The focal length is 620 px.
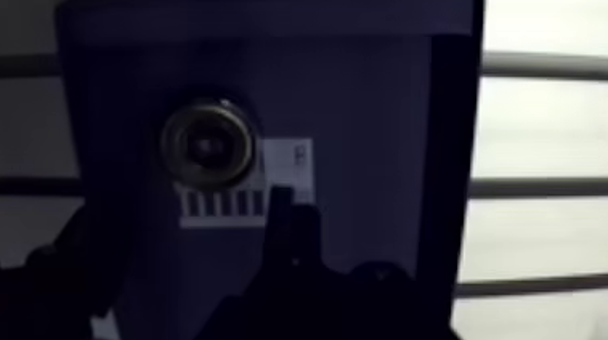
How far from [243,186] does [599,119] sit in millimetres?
137

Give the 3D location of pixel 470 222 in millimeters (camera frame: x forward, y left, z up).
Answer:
(237, -66, -21)

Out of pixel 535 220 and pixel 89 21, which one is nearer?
pixel 89 21

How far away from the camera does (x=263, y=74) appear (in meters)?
0.20

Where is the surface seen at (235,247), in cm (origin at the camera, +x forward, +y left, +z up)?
(23.3, 2.6, -3.0)

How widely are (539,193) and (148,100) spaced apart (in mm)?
153

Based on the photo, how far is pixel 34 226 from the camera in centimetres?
23.5

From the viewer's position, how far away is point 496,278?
25.0cm

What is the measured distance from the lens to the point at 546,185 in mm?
232

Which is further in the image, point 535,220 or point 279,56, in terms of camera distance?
point 535,220

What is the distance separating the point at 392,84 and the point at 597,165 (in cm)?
9.4

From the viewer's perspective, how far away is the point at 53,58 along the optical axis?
0.680 ft

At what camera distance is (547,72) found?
8.28 inches

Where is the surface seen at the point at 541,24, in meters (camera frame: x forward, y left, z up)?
(0.199, -0.083, 0.050)

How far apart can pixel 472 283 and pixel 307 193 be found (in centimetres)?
8.9

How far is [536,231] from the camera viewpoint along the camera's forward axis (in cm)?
24.0

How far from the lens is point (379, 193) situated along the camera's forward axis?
22.2 centimetres

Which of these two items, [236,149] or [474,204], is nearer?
[236,149]

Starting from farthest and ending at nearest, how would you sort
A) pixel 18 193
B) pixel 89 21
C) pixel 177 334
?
1. pixel 177 334
2. pixel 18 193
3. pixel 89 21

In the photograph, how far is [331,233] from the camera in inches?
9.09

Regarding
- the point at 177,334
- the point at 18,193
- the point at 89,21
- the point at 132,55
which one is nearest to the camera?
the point at 89,21

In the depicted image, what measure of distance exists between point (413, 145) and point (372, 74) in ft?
0.10

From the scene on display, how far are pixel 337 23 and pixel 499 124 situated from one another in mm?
82
